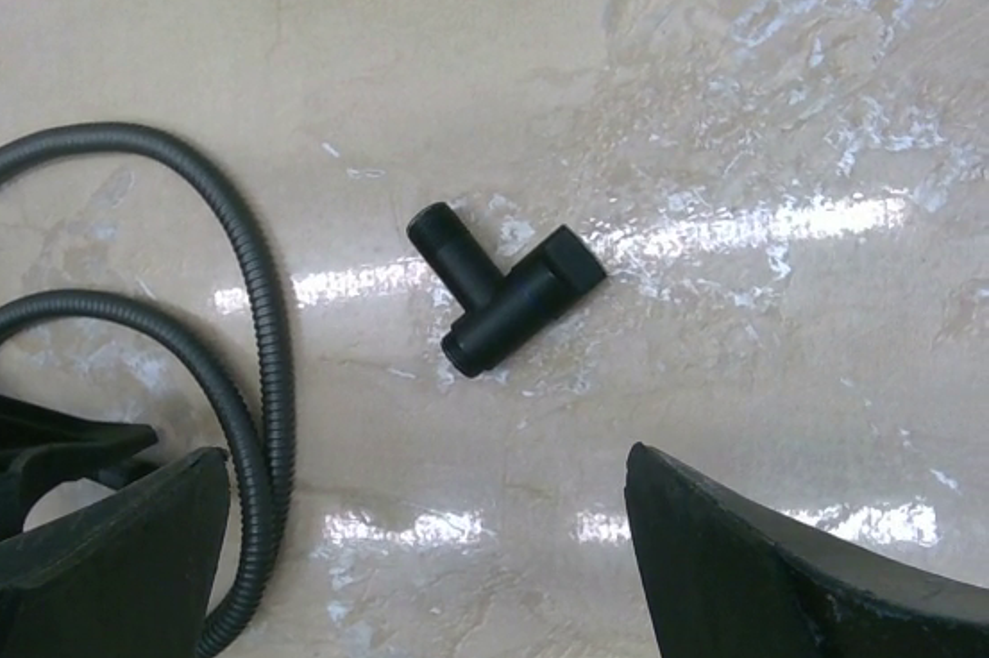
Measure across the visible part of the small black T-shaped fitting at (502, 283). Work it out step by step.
Actual size ≈ 6.2 cm
Edge pixels: (440, 202), (539, 330)
Size in pixels = sqrt((539 - 440)^2 + (330 - 202)^2) = 162 px
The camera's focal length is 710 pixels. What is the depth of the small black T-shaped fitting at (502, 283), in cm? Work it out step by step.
Distance = focal length * actual size / size in pixels = 710 * 6.2 / 162 = 27.2 cm
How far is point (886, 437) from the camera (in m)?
0.24
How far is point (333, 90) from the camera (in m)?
0.29
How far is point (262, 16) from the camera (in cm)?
30.2
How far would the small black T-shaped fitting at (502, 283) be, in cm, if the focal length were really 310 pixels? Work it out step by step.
Distance = focal length * actual size / size in pixels = 310 * 6.2 / 162 = 11.9 cm
